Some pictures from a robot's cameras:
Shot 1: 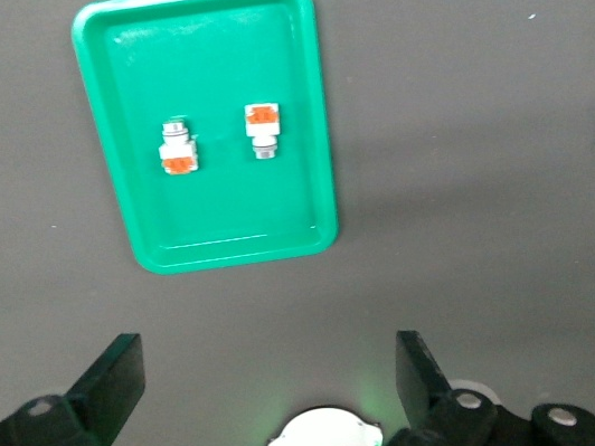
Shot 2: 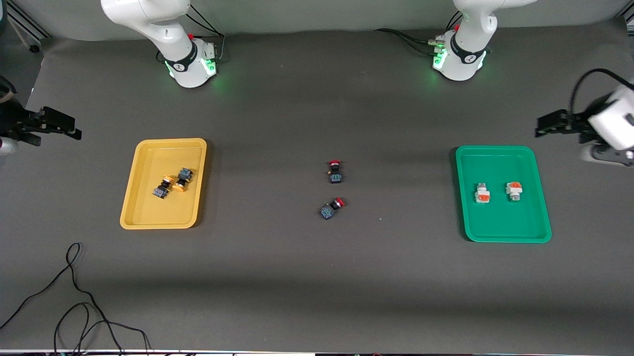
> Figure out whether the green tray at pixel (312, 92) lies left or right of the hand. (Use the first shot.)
Right, no doubt.
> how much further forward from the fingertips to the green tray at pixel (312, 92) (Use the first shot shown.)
Something like 13.8 inches.
